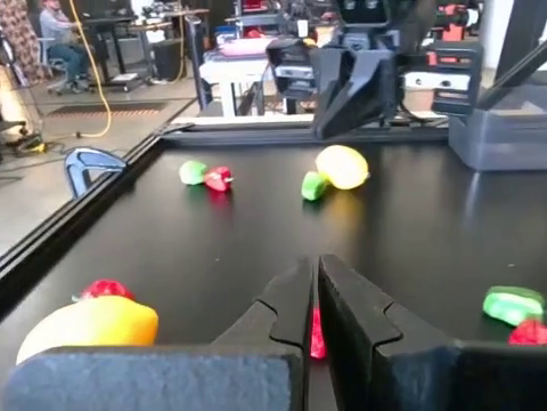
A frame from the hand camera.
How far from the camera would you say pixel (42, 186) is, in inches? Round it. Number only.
104

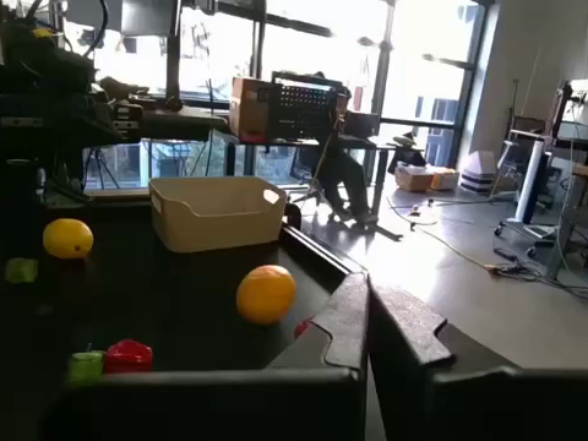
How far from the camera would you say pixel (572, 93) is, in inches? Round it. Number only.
107

